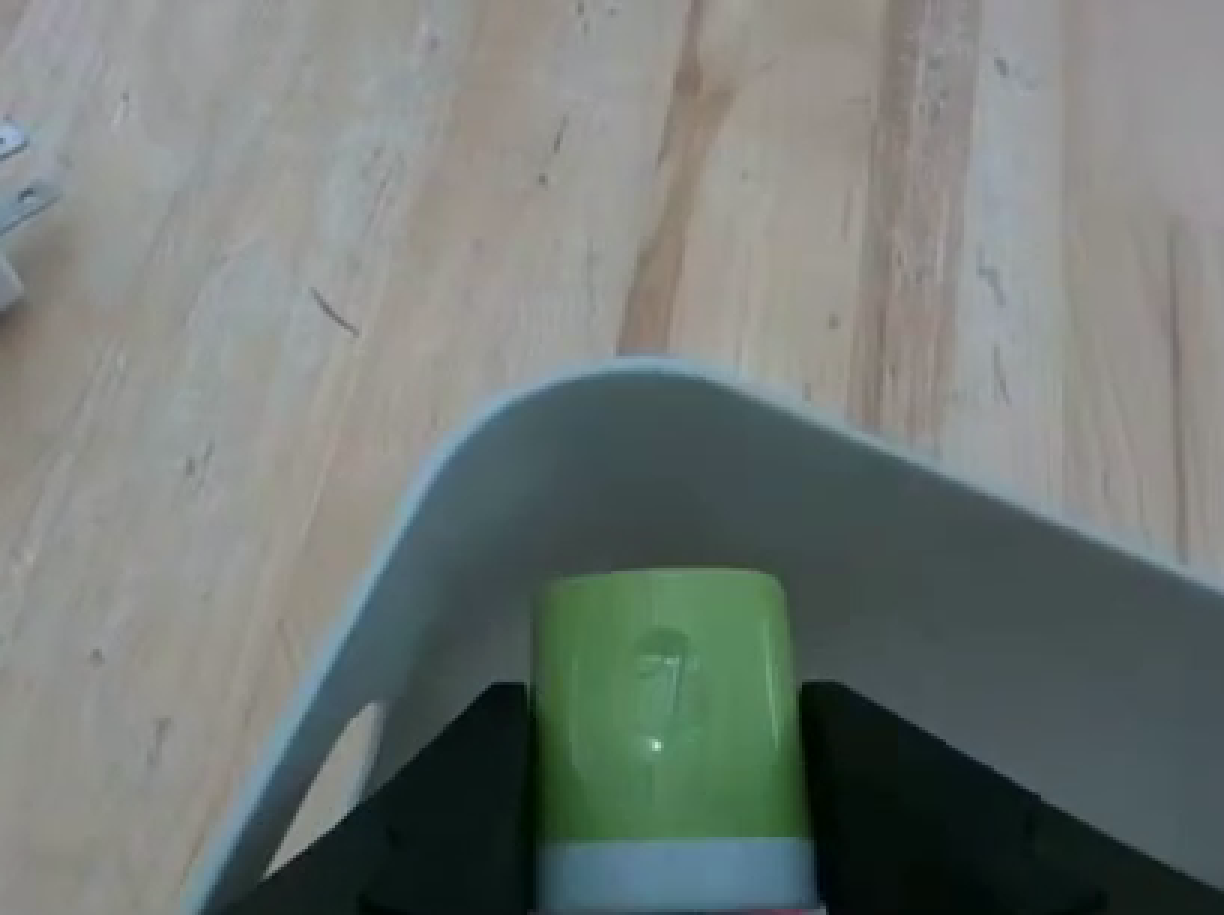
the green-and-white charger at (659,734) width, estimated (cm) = 2.5
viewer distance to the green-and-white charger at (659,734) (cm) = 9.0
